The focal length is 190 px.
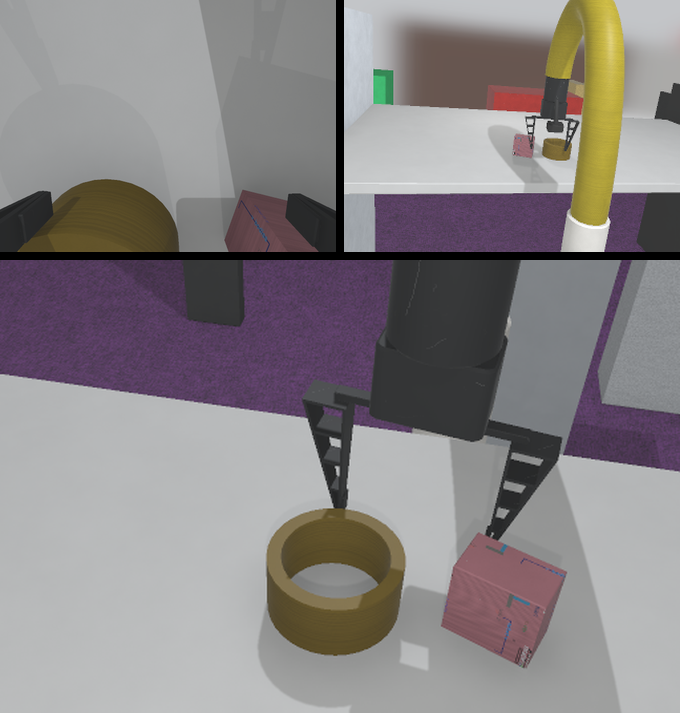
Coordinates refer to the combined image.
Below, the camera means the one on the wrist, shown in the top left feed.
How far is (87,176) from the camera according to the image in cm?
12.3

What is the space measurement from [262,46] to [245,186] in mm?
86

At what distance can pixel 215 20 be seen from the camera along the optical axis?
0.105 m

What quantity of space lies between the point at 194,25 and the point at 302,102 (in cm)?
7.8

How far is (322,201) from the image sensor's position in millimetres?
124

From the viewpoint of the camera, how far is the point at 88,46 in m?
0.108

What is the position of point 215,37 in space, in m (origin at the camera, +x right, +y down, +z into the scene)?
(0.027, -0.050, 0.106)

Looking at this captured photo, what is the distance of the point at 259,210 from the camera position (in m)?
0.101

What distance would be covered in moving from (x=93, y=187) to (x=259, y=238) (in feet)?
0.312

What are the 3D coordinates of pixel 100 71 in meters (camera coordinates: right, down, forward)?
(-0.040, -0.032, 0.111)

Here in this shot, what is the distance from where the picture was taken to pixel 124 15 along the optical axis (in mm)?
105

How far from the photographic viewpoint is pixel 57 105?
0.115 meters

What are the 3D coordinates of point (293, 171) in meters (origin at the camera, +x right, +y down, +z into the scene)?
(0.080, 0.029, 0.120)

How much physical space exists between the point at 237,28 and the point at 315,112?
6.9cm

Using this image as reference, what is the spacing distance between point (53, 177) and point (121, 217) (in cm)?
6.3

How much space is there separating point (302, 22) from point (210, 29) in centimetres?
5.1

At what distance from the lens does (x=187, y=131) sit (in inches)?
4.58

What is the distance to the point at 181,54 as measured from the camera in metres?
0.108
